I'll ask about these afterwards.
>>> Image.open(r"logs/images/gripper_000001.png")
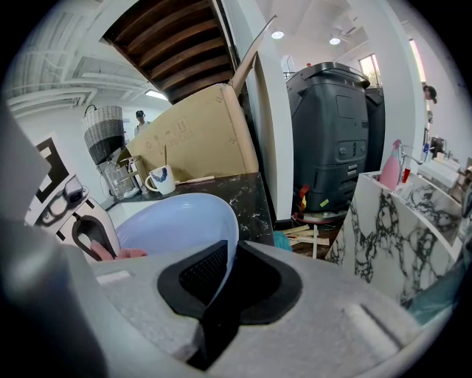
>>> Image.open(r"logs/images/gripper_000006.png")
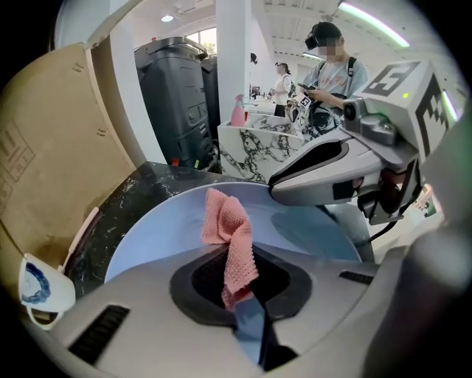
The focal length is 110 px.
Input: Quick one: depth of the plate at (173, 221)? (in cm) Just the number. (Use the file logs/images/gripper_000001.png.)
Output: 20
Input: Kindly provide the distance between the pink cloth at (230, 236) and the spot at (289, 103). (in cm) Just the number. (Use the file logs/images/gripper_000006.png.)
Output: 90
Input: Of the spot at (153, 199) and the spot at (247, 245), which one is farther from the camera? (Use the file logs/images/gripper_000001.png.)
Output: spot at (153, 199)
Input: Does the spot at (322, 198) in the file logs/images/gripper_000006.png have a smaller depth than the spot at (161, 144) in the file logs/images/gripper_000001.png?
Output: yes
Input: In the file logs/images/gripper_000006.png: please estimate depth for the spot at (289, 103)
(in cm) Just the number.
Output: 62
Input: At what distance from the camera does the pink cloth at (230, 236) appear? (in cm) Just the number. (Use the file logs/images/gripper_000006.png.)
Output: 10
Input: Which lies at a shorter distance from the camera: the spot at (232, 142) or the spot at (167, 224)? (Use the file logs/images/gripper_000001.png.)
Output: spot at (167, 224)
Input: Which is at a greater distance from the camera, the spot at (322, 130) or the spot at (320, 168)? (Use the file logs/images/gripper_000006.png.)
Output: spot at (322, 130)
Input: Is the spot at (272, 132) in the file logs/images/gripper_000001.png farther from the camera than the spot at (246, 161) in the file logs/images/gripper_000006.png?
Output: no
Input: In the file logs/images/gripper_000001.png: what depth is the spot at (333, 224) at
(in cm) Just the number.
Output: 65
